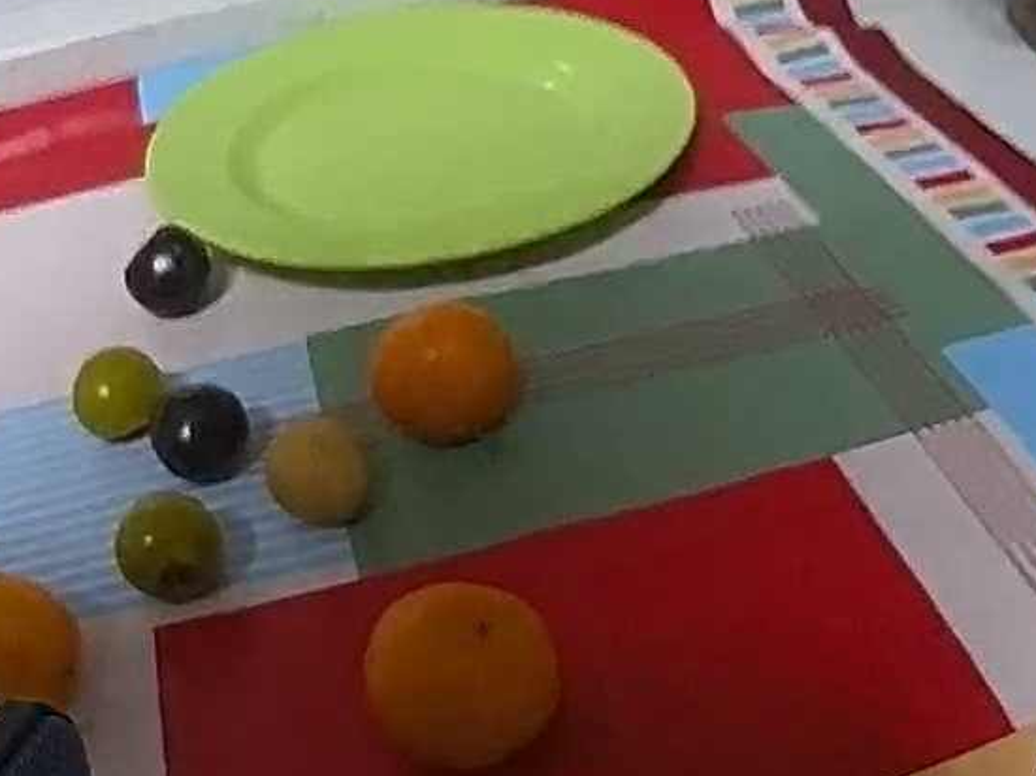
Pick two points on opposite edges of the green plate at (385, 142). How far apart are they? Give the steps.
True span ~ 21.5 cm
Edge pixels: (148, 168), (694, 105)
Apparent span = sqrt((694 - 148)**2 + (168 - 105)**2) = 550 px
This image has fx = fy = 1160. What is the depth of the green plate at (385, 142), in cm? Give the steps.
Depth = focal length * true span / apparent span = 1160 * 21.5 / 550 = 45.3 cm
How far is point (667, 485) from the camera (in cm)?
30.8
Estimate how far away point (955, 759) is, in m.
0.23
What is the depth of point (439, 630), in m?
0.23
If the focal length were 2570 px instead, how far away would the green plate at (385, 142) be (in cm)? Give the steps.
Depth = focal length * true span / apparent span = 2570 * 21.5 / 550 = 100.5 cm
